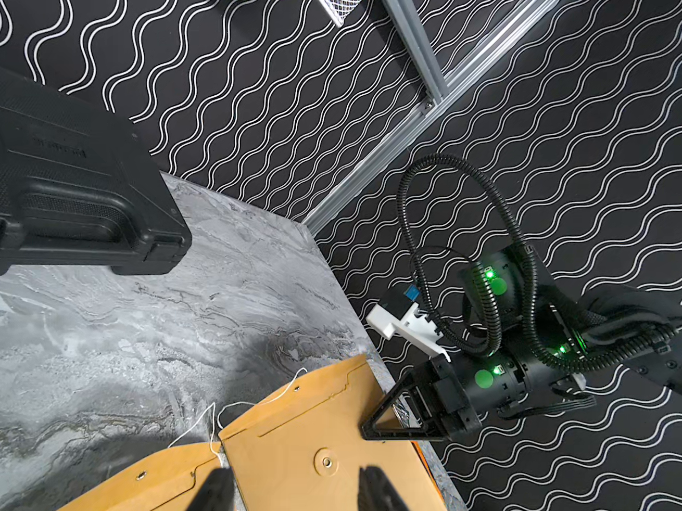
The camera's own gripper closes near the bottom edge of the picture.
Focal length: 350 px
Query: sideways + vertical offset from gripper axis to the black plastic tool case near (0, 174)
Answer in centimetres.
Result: To center the black plastic tool case near (0, 174) on the tool axis, the gripper moves 21.3 centimetres to the left and 4.5 centimetres up.
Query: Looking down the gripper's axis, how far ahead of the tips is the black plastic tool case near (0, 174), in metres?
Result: 0.195 metres.
